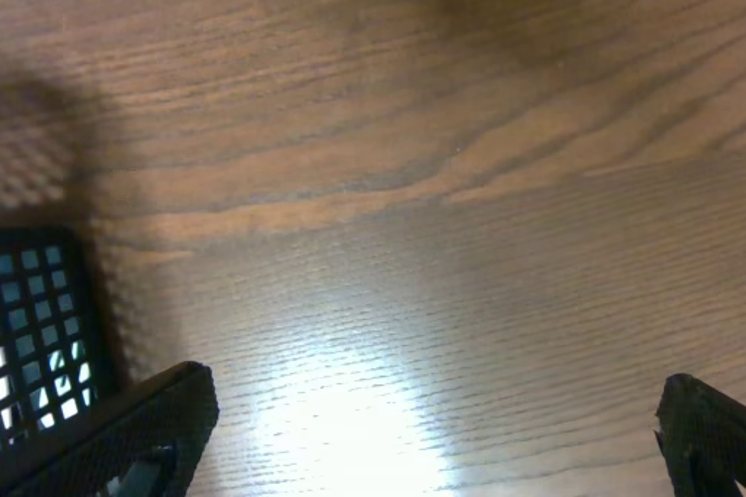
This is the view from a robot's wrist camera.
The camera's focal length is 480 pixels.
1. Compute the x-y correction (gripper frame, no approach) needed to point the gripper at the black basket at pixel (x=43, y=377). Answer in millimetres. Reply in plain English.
The gripper should go 180mm left and 80mm down.
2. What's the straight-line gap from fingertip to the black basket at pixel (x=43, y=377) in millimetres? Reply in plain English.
Estimated at 218mm.
